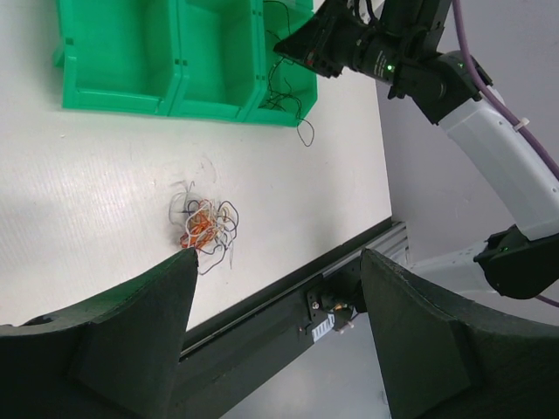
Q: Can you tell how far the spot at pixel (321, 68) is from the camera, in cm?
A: I'd estimate 48.4 cm.
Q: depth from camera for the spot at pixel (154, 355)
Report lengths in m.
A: Looks like 0.098 m.
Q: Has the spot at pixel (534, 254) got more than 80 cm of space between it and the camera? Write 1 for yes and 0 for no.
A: 0
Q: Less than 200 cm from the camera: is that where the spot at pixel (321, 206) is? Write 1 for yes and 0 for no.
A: 1
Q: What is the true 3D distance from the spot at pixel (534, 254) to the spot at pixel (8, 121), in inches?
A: ~23.8 in
